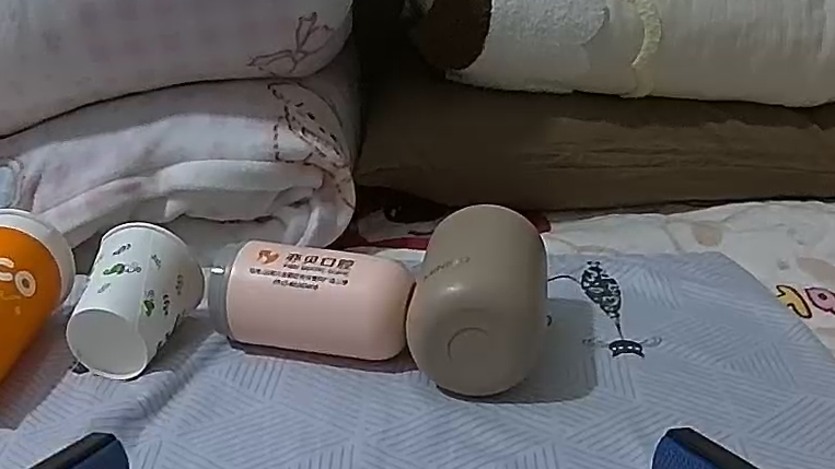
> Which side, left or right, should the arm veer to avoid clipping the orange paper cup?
Right.
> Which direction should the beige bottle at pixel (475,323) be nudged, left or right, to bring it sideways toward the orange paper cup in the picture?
Left.
